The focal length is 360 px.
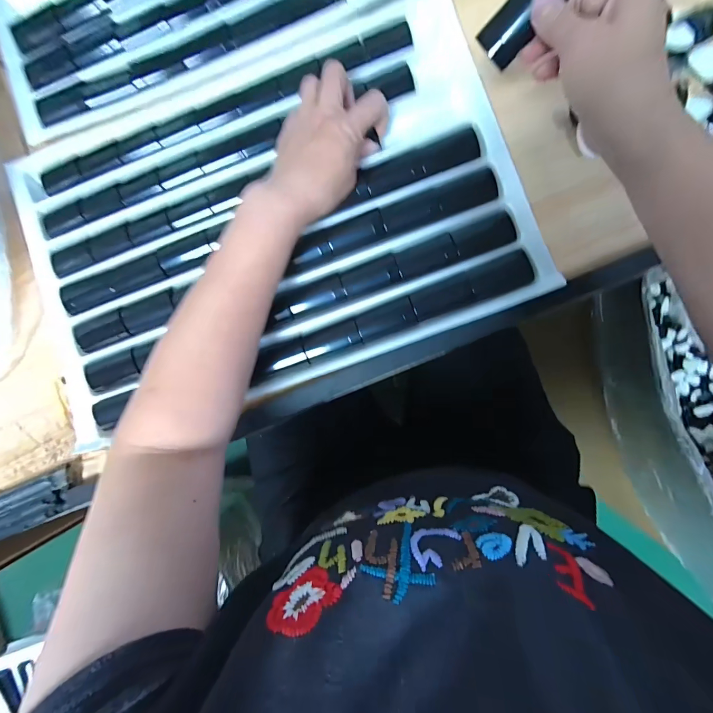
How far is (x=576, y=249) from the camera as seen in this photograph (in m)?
0.354

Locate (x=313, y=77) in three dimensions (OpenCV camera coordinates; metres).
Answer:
(-0.039, -0.256, 0.323)

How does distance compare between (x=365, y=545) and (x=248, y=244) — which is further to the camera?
(x=248, y=244)

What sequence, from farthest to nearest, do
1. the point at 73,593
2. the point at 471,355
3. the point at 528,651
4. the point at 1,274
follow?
the point at 471,355 → the point at 1,274 → the point at 73,593 → the point at 528,651

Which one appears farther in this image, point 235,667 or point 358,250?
point 358,250

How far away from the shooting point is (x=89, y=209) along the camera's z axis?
0.380 metres

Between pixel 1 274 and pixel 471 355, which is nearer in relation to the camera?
pixel 1 274

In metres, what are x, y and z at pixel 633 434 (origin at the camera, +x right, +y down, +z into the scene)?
(0.392, 0.109, 0.525)

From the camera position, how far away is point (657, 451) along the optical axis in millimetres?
479

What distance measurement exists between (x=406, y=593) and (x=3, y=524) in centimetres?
42.7

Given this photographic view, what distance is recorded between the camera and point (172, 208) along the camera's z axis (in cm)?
37.3

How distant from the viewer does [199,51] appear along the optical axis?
37.9 centimetres

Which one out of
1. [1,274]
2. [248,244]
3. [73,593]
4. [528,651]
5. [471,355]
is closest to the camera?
[528,651]

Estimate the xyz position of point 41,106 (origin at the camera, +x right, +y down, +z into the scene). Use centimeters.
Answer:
(-34.7, -27.6, 38.3)

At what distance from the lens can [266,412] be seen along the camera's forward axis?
0.343m

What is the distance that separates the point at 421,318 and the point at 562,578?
0.734 ft

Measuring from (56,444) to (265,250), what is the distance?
0.335 meters

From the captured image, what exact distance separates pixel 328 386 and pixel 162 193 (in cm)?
27.1

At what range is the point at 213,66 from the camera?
0.382 meters

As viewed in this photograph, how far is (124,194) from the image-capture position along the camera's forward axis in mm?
377

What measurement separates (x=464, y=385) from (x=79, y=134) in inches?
21.83

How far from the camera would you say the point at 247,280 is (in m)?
0.283

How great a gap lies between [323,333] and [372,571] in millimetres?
215
